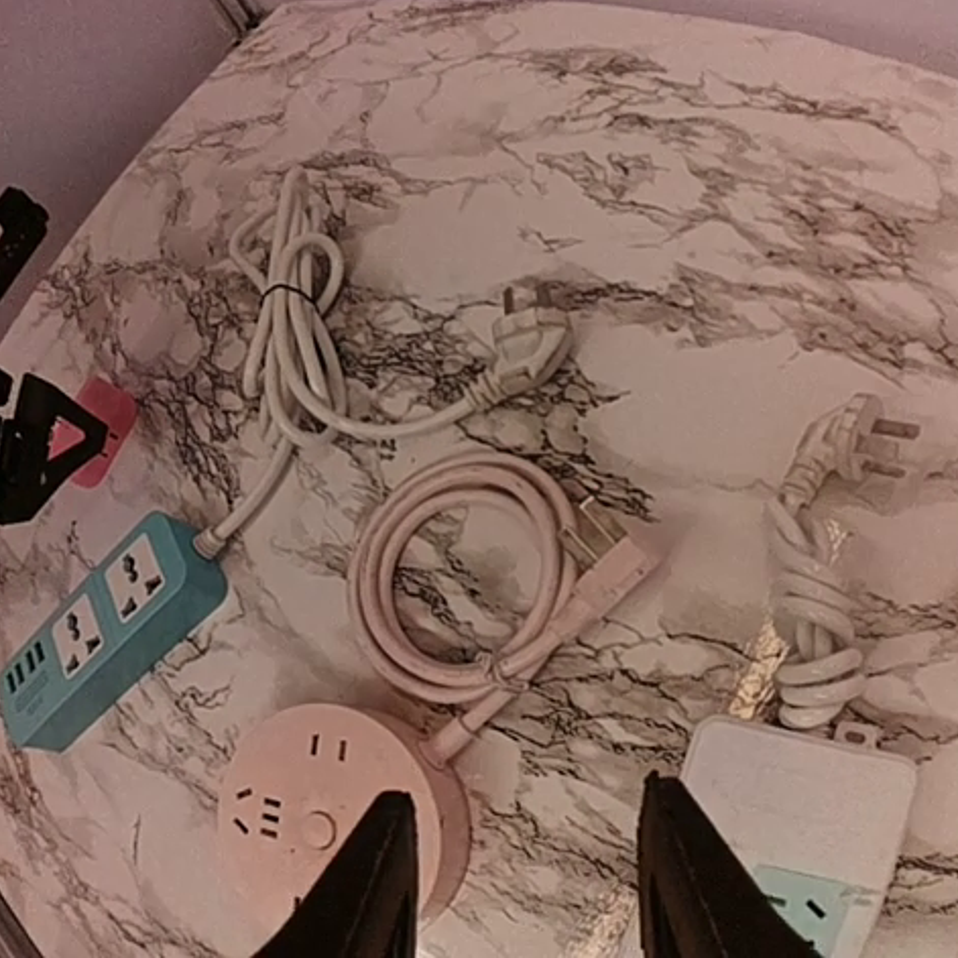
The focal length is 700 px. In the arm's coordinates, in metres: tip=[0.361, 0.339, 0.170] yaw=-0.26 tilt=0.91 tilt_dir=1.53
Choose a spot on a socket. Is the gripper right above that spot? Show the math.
Socket: pixel (147, 596)
Where the gripper would land: (643, 784)
Error right in the picture ~ -0.217 m
Error up in the picture ~ 0.077 m
Picture right, in the arm's axes = (cos(yaw), sin(yaw)) = (cos(-0.26), sin(-0.26)) = (0.966, -0.257)
Picture up, in the arm's axes = (-sin(yaw), cos(yaw)) = (0.257, 0.966)
Move = error right * picture right + error up * picture up = -0.217 * (0.966, -0.257) + 0.077 * (0.257, 0.966) = (-0.190, 0.130) m
New position = tip + move = (0.361, 0.339) + (-0.190, 0.130) = (0.171, 0.469) m
Length of the move = sqrt((-0.190)**2 + 0.130**2) = 0.230 m
Lined up (within 0.02 m)? 0.230 >= 0.02, so no
